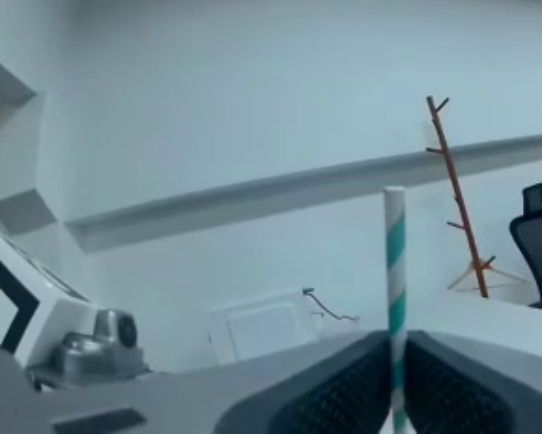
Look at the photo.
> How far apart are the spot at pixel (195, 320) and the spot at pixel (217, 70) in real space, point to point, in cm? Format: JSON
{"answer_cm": 122.7}
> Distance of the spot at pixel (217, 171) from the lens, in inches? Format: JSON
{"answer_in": 53.5}
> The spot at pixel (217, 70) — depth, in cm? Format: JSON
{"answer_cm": 143.7}
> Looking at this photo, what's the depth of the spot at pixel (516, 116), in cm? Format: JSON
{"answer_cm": 119.0}
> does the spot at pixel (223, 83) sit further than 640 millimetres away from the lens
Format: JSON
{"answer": true}
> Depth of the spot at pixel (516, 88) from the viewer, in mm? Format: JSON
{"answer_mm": 1209}
